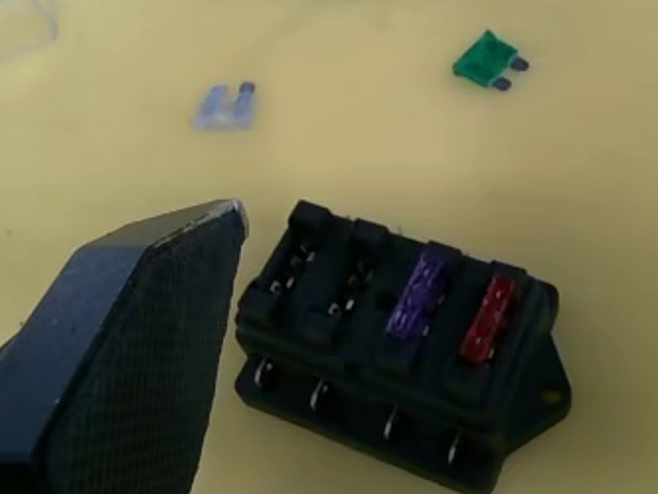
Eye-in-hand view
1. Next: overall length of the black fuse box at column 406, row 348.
Roughly 7.3 cm.
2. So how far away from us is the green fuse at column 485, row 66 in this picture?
Roughly 23.5 cm.
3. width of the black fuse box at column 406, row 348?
Roughly 4.7 cm.
